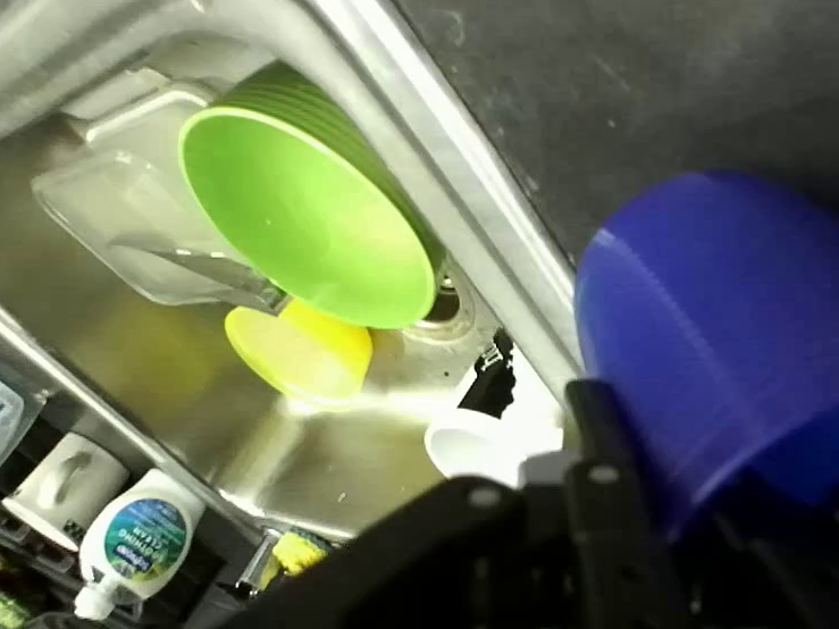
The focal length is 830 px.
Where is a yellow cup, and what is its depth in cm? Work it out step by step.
Position in the image: (309, 351)
Endpoints: (225, 318), (364, 378)
Apparent span = sqrt((364 - 225)^2 + (378 - 318)^2) = 151 px
Physical span ≈ 11.6 cm
Distance = focal length * physical span / apparent span = 830 * 11.6 / 151 = 63.8 cm
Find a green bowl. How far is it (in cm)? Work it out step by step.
Position in the image: (299, 192)
Endpoints: (224, 96), (399, 326)
Apparent span = sqrt((399 - 224)^2 + (326 - 96)^2) = 289 px
Physical span ≈ 14.0 cm
Distance = focal length * physical span / apparent span = 830 * 14.0 / 289 = 40.2 cm
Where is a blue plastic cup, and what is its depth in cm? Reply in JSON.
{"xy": [803, 362], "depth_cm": 12.2}
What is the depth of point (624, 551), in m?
0.10
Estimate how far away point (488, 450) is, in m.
0.47
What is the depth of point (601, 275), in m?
0.18
